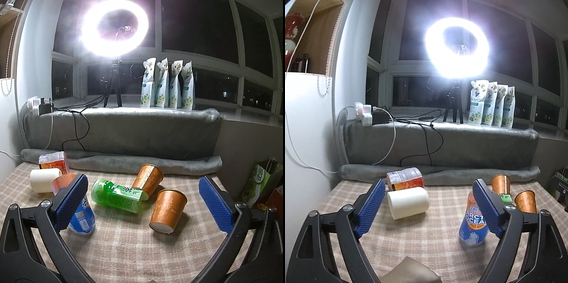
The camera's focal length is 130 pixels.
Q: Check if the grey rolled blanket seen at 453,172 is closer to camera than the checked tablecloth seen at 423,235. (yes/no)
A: no
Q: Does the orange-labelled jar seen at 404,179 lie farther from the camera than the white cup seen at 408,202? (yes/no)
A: yes
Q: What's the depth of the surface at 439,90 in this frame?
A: 117.5 centimeters
